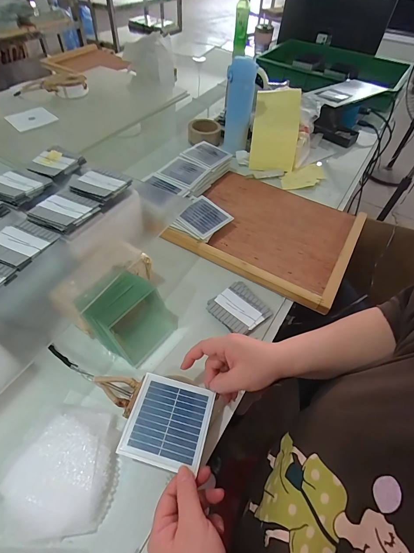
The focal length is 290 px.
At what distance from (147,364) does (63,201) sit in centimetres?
30.4

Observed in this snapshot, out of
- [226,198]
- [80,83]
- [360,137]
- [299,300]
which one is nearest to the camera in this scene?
[299,300]

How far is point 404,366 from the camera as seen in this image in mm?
273

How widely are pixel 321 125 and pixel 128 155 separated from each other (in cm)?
61.7

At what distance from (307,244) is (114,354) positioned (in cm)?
42.9

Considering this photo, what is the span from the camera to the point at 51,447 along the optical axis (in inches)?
13.65

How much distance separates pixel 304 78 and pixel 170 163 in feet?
3.418

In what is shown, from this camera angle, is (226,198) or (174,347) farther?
(226,198)

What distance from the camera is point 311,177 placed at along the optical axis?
2.498 ft

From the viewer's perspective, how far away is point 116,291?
1.321 ft

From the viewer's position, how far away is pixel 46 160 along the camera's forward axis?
0.567 m

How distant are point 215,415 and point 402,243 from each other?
963 mm

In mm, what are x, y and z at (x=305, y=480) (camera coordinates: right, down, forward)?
(93, 192, 269)

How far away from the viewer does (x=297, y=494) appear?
0.266 m

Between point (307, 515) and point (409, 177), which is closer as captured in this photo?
point (307, 515)

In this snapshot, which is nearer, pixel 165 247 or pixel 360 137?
pixel 165 247

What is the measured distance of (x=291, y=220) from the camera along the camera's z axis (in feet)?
2.136

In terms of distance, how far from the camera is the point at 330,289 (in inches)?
19.51

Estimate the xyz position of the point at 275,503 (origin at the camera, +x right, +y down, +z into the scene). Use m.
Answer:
(0.068, 0.225, 0.284)

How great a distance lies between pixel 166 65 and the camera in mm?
1008

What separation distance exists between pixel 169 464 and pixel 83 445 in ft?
0.360

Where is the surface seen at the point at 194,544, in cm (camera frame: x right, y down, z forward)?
(-1.1, 24.0, 25.6)

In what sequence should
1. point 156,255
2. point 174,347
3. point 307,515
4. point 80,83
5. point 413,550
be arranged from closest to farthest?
point 413,550 → point 307,515 → point 174,347 → point 156,255 → point 80,83
